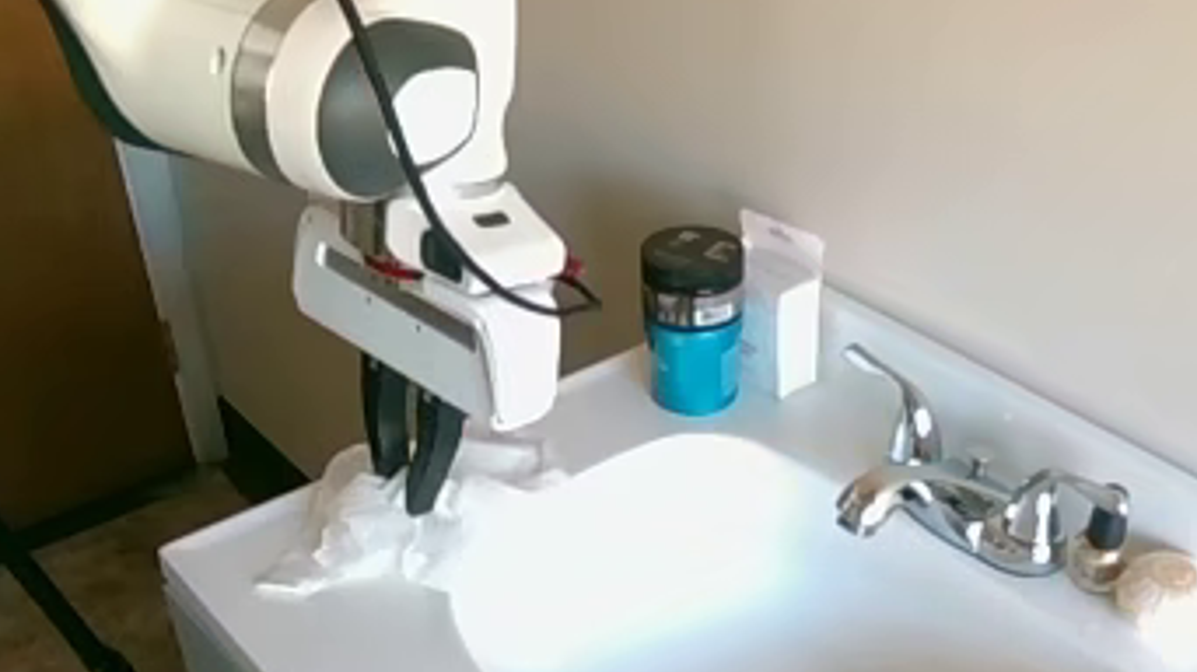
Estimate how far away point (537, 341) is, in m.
0.741
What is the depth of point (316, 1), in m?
0.620
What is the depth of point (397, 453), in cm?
85.2
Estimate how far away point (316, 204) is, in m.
0.805
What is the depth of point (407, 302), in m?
0.775
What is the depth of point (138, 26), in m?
0.626
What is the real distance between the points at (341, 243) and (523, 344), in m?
0.148
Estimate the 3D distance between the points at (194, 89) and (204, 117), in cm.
1.3
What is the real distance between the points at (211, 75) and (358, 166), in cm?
7.5
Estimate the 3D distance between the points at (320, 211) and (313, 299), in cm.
5.7
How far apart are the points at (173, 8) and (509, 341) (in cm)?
21.9
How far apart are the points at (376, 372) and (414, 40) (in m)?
0.249
